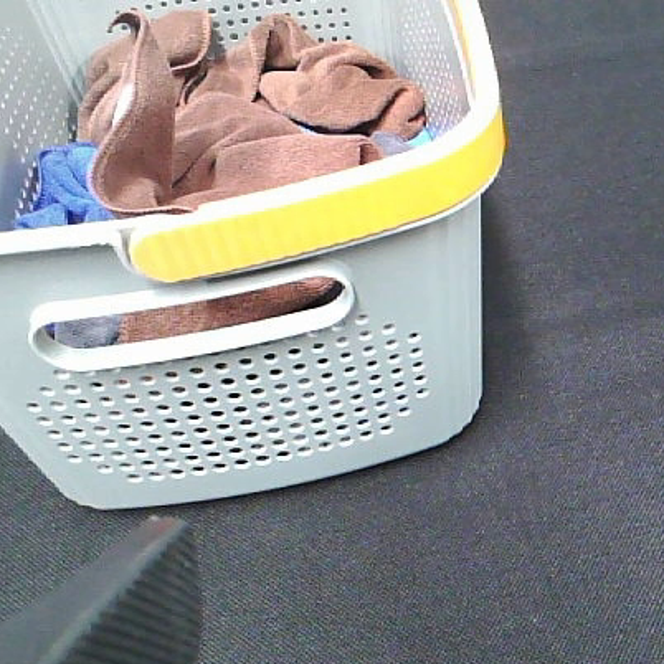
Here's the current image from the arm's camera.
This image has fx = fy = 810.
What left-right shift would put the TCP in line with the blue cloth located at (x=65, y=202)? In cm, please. Looks like 21.7 cm left.
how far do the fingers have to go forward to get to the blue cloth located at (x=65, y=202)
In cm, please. 38.2 cm more.
